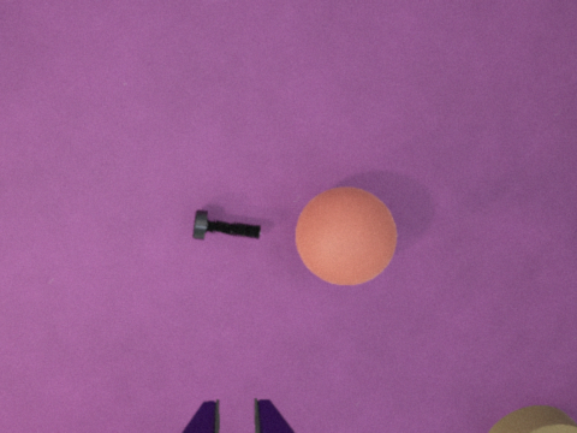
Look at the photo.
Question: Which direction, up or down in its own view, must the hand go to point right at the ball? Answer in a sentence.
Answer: To aim directly at the ball, the end effector must shift, in its own camera frame, up.

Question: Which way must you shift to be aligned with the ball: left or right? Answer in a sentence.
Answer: The ball is positioned to the gripper's right.

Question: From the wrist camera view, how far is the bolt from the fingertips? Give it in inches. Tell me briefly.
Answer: Straight-line range from the fingertips to the bolt: 7.1 in.

